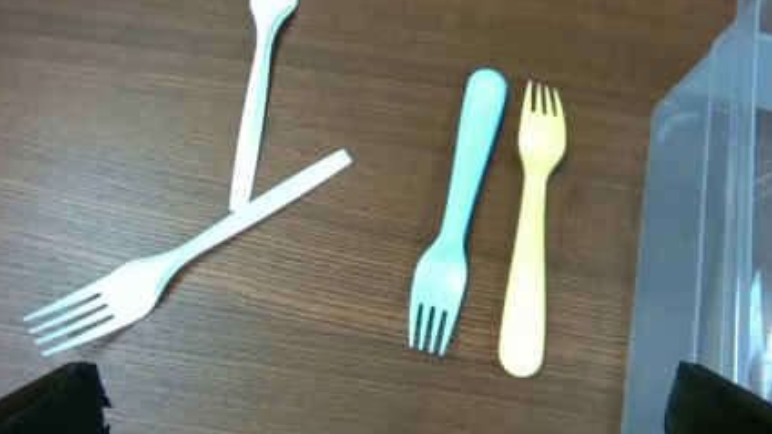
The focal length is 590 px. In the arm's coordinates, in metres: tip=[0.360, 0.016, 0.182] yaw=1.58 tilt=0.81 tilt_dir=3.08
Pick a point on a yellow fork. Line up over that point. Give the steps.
Yellow fork: pixel (528, 227)
Where the gripper would land: (357, 397)
Offset right in the picture ≈ 0.087 m
Offset up in the picture ≈ 0.083 m
Picture right, in the arm's axes = (cos(yaw), sin(yaw)) = (cos(1.58), sin(1.58)) = (-0.009, 1.000)
Picture up, in the arm's axes = (-sin(yaw), cos(yaw)) = (-1.000, -0.009)
Move = offset right × picture right + offset up × picture up = 0.087 × (-0.009, 1.000) + 0.083 × (-1.000, -0.009) = (-0.084, 0.086) m
Target = tip + move = (0.360, 0.016) + (-0.084, 0.086) = (0.276, 0.102) m
Length of the move = √((-0.084)² + 0.086²) = 0.120 m
Already lined up (within 0.02 m)? 0.120 ≥ 0.02, so no
